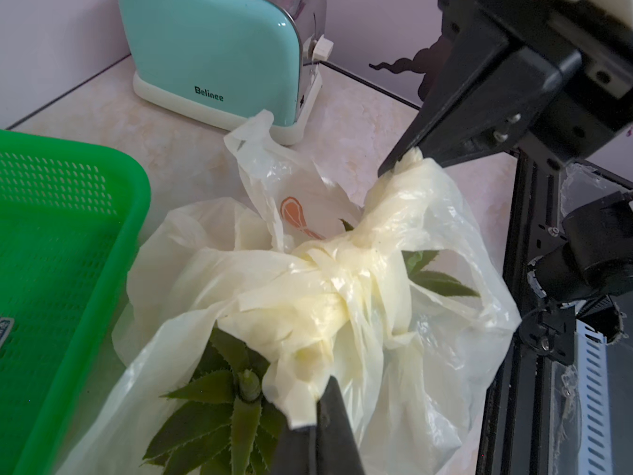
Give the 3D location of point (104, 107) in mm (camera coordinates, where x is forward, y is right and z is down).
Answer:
(475, -332, -190)

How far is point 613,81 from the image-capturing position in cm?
12.2

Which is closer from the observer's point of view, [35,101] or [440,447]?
[440,447]

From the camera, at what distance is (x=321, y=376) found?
8.7 cm

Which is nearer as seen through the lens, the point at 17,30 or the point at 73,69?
the point at 17,30

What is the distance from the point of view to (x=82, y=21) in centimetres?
47.7

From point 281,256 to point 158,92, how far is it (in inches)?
18.55

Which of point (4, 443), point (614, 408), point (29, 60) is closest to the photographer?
point (4, 443)

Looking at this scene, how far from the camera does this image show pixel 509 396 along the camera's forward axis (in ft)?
1.252

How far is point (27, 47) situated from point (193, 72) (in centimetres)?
24.6

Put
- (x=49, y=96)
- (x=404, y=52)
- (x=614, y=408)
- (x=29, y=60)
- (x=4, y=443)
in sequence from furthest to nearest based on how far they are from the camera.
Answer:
(x=404, y=52), (x=49, y=96), (x=29, y=60), (x=614, y=408), (x=4, y=443)

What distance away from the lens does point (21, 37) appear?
41.9 cm

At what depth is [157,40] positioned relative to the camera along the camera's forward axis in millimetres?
404

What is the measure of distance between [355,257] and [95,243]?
1.230ft

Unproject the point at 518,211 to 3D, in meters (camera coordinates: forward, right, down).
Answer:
(0.528, 0.337, -0.043)

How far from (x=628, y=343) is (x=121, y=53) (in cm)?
89.7

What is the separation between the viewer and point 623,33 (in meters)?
0.114

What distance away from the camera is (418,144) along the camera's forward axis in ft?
0.505

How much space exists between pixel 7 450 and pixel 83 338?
129 millimetres

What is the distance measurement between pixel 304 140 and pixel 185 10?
0.759 ft

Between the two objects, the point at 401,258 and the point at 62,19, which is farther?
the point at 62,19

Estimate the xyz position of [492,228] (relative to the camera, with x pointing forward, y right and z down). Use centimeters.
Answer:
(49.6, 27.6, -1.5)

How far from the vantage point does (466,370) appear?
15.4 centimetres
